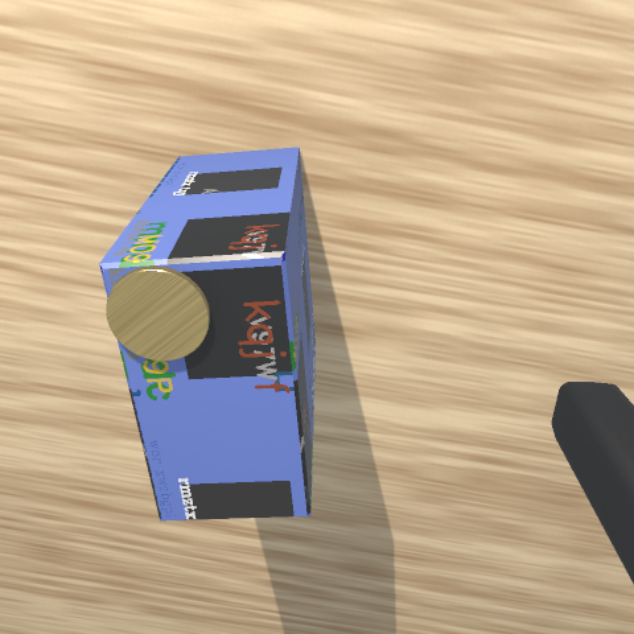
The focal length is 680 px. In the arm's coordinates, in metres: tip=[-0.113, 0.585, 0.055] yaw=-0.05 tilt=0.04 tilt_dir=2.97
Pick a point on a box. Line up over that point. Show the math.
Box: pixel (246, 355)
Spot straight below the gripper: (229, 279)
Offset right in the image ≈ 0.003 m
Offset up in the image ≈ -0.017 m
Image right, in the arm's axes = (cos(yaw), sin(yaw)) = (cos(-0.05), sin(-0.05)) = (0.999, -0.050)
Image up, in the arm's axes = (-sin(yaw), cos(yaw)) = (0.050, 0.999)
Move = offset right × image right + offset up × image up = 0.003 × (0.999, -0.050) + (-0.017) × (0.050, 0.999) = (0.002, -0.017) m
Goal = tip + move = (-0.113, 0.585) + (0.002, -0.017) = (-0.111, 0.568) m
Distance to move = √(0.002² + (-0.017)²) = 0.017 m
Lined up already (within 0.02 m)? 0.017 < 0.02, so yes
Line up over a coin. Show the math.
Coin: pixel (157, 313)
Spot straight below the gripper: (229, 279)
Offset right in the image ≈ -0.013 m
Offset up in the image ≈ -0.007 m
Image right, in the arm's axes = (cos(yaw), sin(yaw)) = (cos(-0.05), sin(-0.05)) = (0.999, -0.050)
Image up, in the arm's axes = (-sin(yaw), cos(yaw)) = (0.050, 0.999)
Move = offset right × image right + offset up × image up = -0.013 × (0.999, -0.050) + (-0.007) × (0.050, 0.999) = (-0.013, -0.006) m
Goal = tip + move = (-0.113, 0.585) + (-0.013, -0.006) = (-0.126, 0.579) m
Distance to move = √((-0.013)² + (-0.006)²) = 0.014 m
Lined up already (within 0.02 m)? 0.014 < 0.02, so yes
